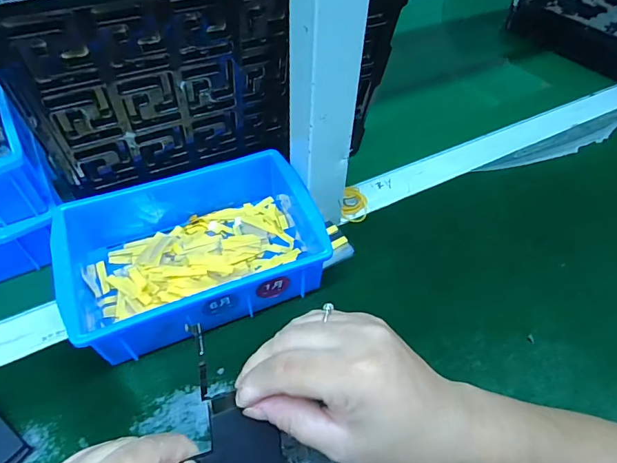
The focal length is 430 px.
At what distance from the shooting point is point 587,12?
705 mm

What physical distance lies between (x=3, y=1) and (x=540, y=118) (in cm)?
59.8

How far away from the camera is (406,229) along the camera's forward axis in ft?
1.468

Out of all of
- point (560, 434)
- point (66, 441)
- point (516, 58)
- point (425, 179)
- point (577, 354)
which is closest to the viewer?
point (560, 434)

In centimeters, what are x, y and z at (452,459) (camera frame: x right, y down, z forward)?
(7.1, 11.2, 20.8)

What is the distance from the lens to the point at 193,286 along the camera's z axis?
1.226 feet

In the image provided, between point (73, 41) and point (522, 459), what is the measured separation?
1.154 feet

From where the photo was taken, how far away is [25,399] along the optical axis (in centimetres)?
33.0

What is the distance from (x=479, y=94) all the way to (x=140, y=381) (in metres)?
0.827

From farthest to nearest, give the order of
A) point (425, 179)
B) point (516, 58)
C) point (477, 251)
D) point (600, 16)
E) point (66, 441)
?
1. point (516, 58)
2. point (600, 16)
3. point (425, 179)
4. point (477, 251)
5. point (66, 441)

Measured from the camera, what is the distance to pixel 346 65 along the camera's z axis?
11.96 inches

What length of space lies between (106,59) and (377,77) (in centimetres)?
23.5

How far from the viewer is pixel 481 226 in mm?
452

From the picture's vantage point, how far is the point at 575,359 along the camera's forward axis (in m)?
0.356

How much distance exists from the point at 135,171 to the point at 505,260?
1.175ft

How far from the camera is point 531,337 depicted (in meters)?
0.370

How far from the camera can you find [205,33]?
30.3 centimetres

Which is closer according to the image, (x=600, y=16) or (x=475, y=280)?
(x=475, y=280)

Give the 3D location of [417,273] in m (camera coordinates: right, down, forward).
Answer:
(0.107, 0.041, 0.415)

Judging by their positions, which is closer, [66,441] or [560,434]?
[560,434]

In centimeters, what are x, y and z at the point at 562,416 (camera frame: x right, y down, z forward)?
(15.5, 11.3, 25.4)

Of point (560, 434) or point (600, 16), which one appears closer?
point (560, 434)

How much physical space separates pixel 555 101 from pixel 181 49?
683mm
